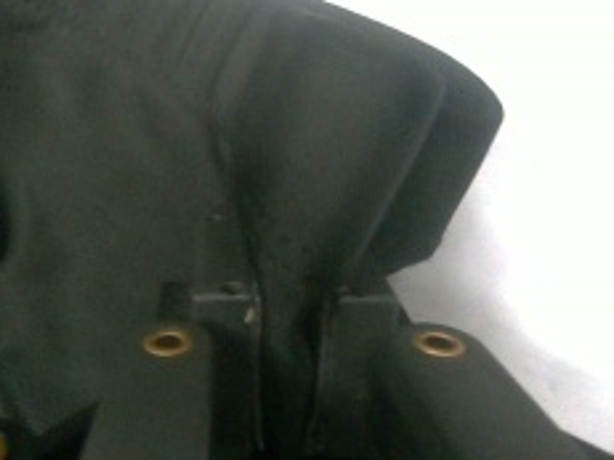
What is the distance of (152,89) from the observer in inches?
4.92

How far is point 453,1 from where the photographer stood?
13.8cm

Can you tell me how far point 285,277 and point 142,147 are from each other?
54 millimetres

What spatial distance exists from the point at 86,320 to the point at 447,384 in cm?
7.8

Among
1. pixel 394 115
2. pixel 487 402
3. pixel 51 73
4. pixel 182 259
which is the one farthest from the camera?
pixel 51 73

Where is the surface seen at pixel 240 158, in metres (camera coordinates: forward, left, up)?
(0.100, 0.012, 0.012)

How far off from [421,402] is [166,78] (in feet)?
0.30

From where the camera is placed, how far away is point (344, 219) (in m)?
0.09

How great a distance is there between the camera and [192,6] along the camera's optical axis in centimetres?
12.3

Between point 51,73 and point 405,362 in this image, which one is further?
point 51,73

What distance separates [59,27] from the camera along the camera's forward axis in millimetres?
134

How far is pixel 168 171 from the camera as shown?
0.388ft

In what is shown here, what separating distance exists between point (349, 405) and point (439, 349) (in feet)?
0.05

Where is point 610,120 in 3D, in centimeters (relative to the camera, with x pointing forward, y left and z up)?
(12.4, -5.8, 2.1)

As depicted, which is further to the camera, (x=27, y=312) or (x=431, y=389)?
(x=27, y=312)

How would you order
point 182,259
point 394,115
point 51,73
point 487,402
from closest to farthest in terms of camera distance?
point 487,402
point 394,115
point 182,259
point 51,73

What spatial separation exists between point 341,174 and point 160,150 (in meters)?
0.05

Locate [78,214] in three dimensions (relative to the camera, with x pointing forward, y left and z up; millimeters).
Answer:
(122, 51, 4)

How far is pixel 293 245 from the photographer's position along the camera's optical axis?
0.09 metres

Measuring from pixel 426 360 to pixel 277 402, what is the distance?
0.90 inches

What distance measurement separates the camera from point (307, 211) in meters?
0.09

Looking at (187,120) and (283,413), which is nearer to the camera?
(283,413)

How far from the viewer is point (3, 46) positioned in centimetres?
13.5
